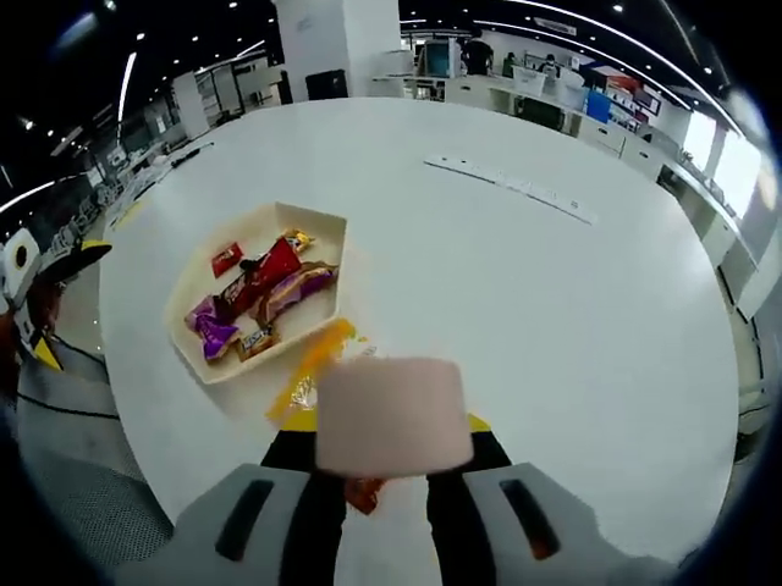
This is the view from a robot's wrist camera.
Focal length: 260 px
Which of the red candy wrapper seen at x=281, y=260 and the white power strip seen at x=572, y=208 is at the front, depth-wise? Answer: The red candy wrapper
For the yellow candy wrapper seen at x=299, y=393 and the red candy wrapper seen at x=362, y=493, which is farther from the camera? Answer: The yellow candy wrapper
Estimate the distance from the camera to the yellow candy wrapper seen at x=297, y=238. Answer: Approximately 263 mm
